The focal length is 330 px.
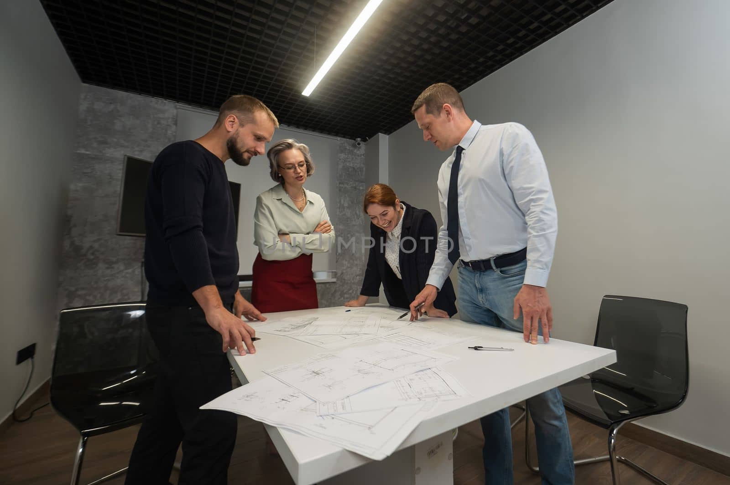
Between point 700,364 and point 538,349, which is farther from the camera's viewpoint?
point 700,364

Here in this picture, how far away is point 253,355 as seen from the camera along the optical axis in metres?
0.95

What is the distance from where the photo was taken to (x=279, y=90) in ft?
11.8

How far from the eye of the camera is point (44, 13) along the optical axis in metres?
2.45

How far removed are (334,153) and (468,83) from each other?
2122 mm

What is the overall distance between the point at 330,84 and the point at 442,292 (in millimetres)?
2680

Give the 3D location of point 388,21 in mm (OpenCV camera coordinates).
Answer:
(190, -1750, 2596)

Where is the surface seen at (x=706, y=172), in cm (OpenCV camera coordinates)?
(196, -40, 188)

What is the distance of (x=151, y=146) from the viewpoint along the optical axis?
11.8ft

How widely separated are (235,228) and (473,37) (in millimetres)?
2637

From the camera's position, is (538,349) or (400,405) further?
(538,349)

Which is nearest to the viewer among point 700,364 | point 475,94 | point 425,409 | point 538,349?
point 425,409

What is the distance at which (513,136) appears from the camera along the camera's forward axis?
1293 millimetres

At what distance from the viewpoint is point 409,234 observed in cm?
203

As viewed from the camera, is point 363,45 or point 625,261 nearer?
point 625,261

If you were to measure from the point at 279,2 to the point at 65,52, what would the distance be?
207 centimetres

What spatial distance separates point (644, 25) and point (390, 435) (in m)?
3.00

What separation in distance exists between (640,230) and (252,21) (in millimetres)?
3200

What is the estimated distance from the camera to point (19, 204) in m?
2.17

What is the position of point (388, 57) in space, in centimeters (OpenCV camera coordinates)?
(21, -172, 304)

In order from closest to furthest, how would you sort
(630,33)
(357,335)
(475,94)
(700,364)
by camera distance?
(357,335), (700,364), (630,33), (475,94)

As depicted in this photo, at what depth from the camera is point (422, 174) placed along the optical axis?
13.3 feet

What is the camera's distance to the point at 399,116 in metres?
4.24
